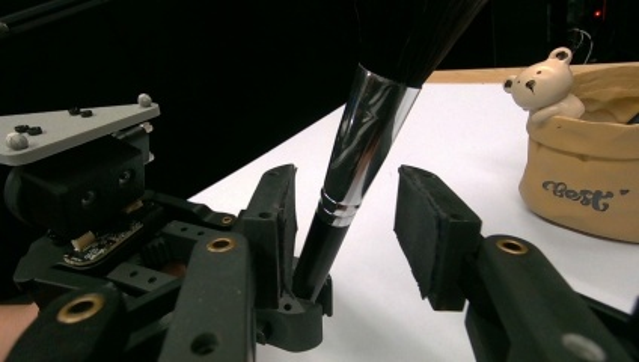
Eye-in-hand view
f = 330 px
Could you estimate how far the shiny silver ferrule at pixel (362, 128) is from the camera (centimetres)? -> 8.1 centimetres.
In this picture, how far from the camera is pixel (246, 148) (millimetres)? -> 1162 millimetres.
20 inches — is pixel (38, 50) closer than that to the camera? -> No.
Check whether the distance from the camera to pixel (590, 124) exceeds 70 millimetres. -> Yes.
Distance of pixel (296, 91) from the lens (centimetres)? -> 122.3 centimetres.
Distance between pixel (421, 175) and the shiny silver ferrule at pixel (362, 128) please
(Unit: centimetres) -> 2.6 centimetres.
